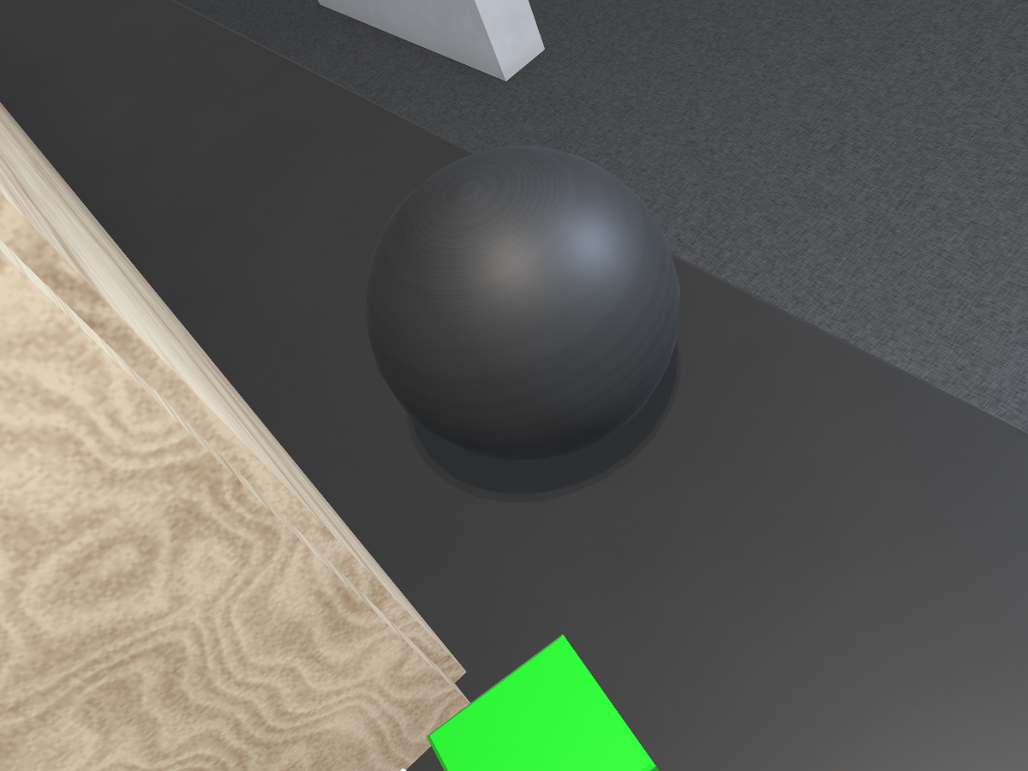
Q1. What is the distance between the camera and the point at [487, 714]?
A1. Approximately 15.7 centimeters

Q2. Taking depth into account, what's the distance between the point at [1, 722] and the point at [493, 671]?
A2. Approximately 10.2 centimeters

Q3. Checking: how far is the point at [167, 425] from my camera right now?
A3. Approximately 11.9 centimeters

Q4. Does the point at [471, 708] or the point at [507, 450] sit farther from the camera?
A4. The point at [507, 450]

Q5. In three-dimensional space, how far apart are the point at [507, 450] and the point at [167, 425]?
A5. Approximately 9.3 centimeters

